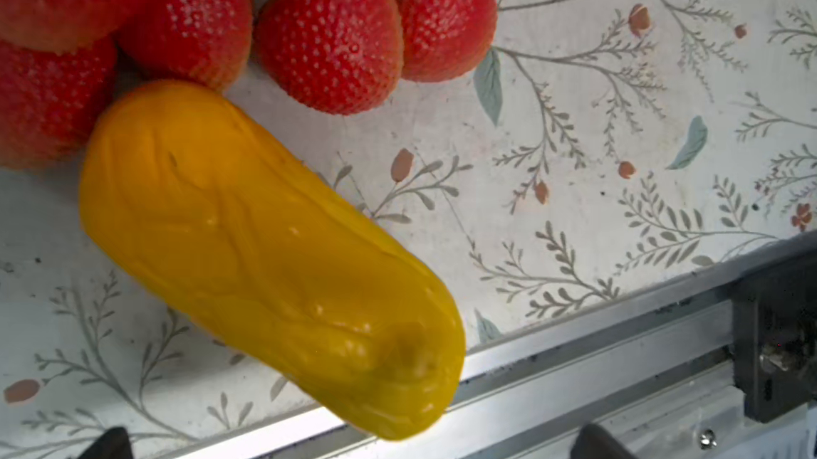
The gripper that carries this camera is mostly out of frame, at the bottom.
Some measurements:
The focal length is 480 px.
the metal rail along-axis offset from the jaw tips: 7.9 cm.
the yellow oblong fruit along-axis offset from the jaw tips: 2.7 cm.
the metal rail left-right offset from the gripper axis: 6.9 cm right.
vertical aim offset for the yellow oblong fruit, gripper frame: 2.6 cm up.
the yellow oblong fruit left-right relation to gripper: Left.
